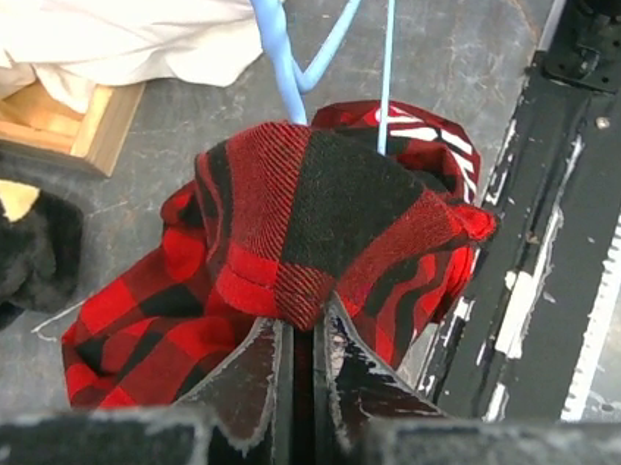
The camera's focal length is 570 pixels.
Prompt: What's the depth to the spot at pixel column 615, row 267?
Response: 0.478 m

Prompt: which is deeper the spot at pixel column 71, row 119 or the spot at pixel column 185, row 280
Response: The spot at pixel column 71, row 119

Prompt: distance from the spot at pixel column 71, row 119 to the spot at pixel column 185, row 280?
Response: 0.222 m

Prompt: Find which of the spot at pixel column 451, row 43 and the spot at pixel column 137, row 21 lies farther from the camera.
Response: The spot at pixel column 451, row 43

